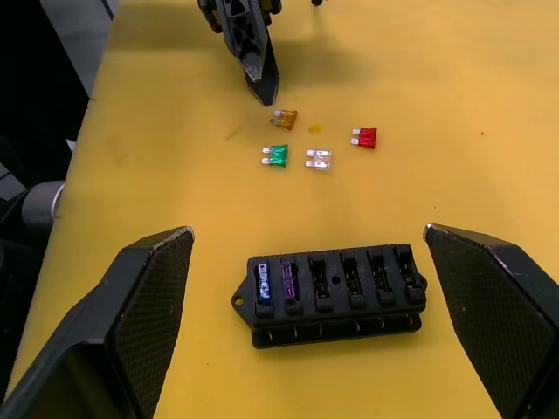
Measured from the camera, the point at column 519, row 290 is 6.5 centimeters away.
Measured from the camera, the point at column 67, row 244 is 21.0 centimeters away.
Measured from the camera, the point at column 319, row 265 is 18.1 centimeters away.
Measured from the camera, the point at column 513, row 250 is 7.4 centimeters away.
